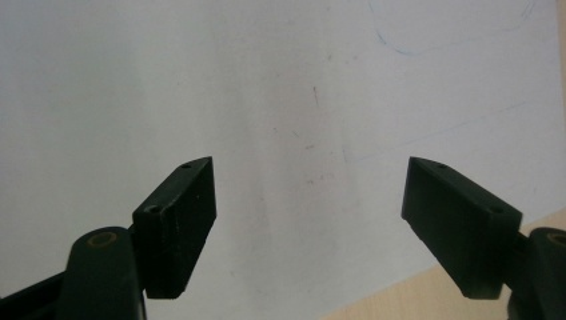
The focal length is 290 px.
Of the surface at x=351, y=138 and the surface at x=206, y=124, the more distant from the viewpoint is the surface at x=351, y=138.
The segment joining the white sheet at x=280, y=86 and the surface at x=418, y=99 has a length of 12.2 cm.
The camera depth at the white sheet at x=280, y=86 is 21.4 cm.
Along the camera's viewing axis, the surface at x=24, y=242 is 18.2 cm out.
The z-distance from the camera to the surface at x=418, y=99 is 24.7 cm.
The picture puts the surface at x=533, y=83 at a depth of 27.9 cm.
